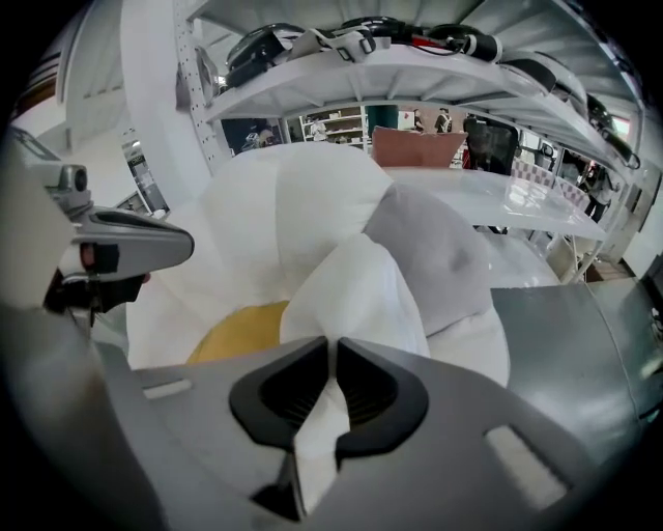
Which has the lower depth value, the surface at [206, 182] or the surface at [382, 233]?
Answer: That's the surface at [382, 233].
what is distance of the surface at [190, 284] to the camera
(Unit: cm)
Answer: Close to 30.7 cm.
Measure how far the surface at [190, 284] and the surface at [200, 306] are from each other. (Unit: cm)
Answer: They're about 6.2 cm apart.
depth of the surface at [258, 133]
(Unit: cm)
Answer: Looks like 96.0 cm.
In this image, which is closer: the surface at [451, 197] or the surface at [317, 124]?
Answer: It's the surface at [451, 197].
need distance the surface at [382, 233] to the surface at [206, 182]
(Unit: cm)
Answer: Somewhere around 57.3 cm.
